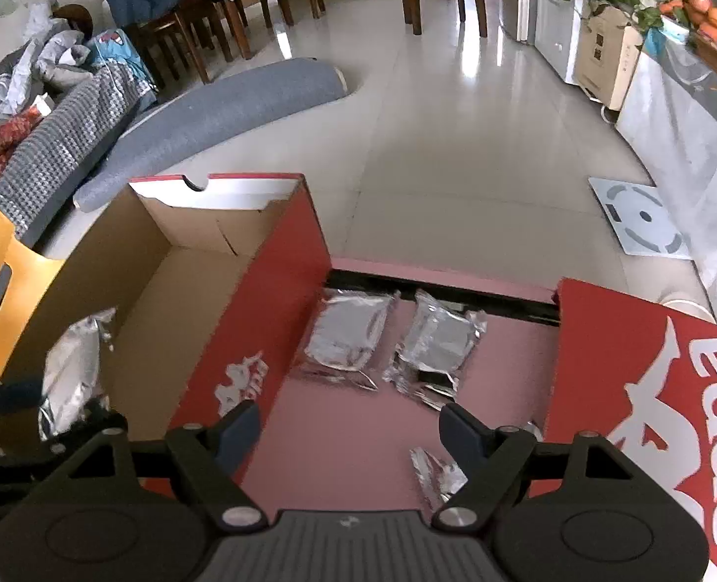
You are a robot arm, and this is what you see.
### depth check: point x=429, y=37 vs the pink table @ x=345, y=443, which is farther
point x=429, y=37

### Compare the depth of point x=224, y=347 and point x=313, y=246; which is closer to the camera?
point x=224, y=347

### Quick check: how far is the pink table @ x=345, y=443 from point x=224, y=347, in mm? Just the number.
124

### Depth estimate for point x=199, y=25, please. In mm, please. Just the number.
1798

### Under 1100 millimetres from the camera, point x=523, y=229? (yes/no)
Yes

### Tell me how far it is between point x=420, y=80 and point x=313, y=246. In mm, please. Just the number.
1180

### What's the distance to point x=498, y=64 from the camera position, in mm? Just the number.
1268

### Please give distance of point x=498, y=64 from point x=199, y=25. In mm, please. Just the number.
1890

